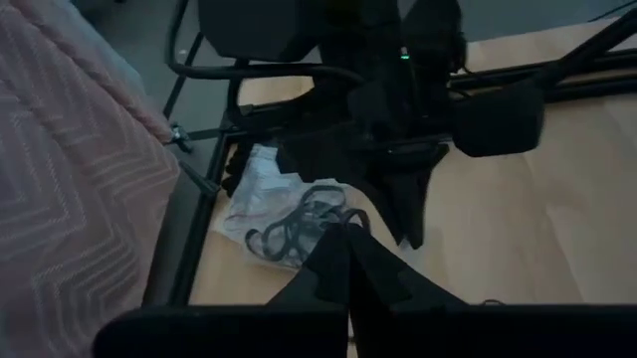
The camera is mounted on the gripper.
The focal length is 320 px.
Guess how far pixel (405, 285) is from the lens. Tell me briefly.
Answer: 0.065 m or so.
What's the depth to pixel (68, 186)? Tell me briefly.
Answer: That's 0.907 m.
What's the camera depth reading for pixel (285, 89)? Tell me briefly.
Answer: Close to 0.653 m.
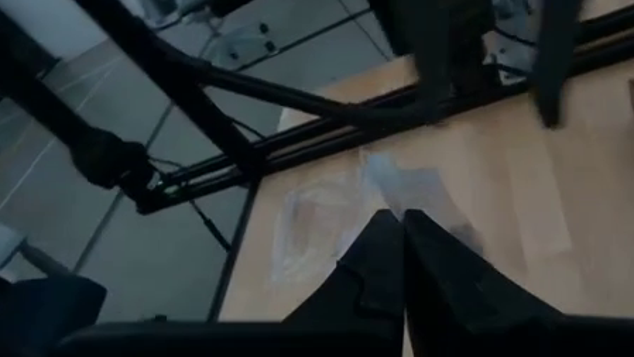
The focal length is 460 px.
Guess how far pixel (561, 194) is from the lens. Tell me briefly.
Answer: 0.432 m or so.
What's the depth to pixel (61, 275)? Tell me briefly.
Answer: That's 1.340 m.
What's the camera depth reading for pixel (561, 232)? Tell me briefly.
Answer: Close to 0.408 m.
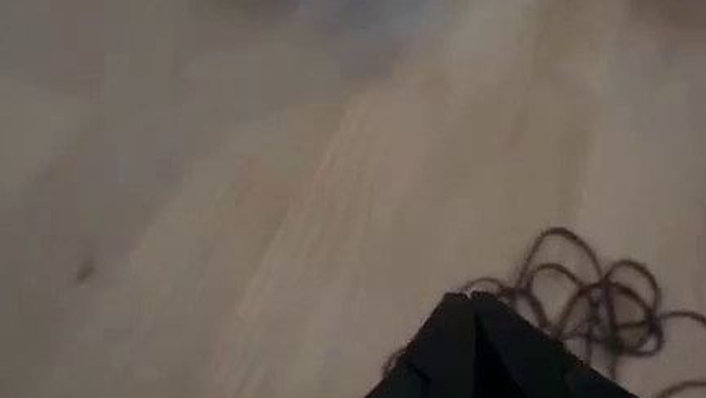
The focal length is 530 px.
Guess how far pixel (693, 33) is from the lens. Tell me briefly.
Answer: 0.354 m or so.
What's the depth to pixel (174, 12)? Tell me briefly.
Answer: That's 0.252 m.
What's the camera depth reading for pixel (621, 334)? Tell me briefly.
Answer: Close to 0.242 m.
